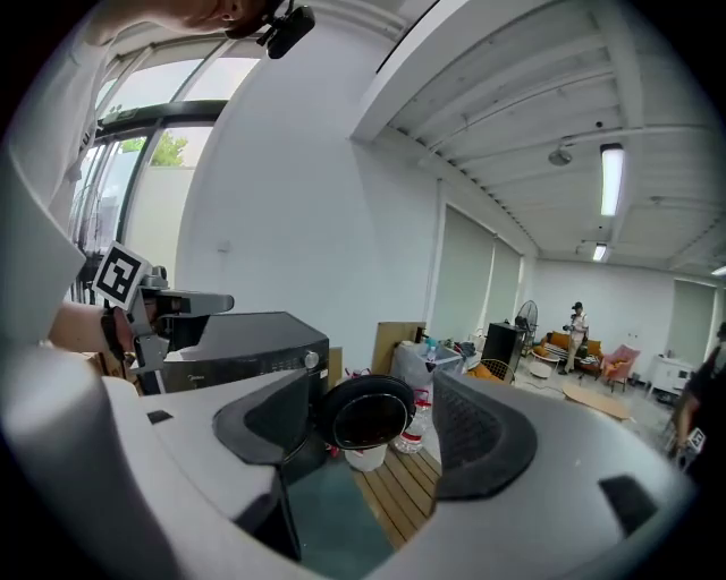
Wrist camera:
Point to any machine, then give the depth in cm. [245, 340], 54 centimetres
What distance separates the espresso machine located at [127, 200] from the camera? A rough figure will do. I can't spot any espresso machine.
Give me the range from the camera to pixel [334, 214]. A rough figure will do. ~134 centimetres
